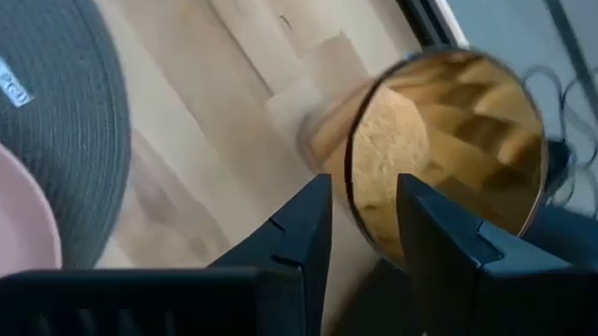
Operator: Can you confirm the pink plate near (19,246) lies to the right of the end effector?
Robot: No.
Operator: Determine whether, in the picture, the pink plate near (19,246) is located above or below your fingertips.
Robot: Below.
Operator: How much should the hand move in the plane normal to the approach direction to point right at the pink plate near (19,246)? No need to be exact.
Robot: Left 210 millimetres, down 90 millimetres.
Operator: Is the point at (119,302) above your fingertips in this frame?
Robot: No.
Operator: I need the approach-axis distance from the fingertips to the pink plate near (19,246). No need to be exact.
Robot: 91 millimetres.
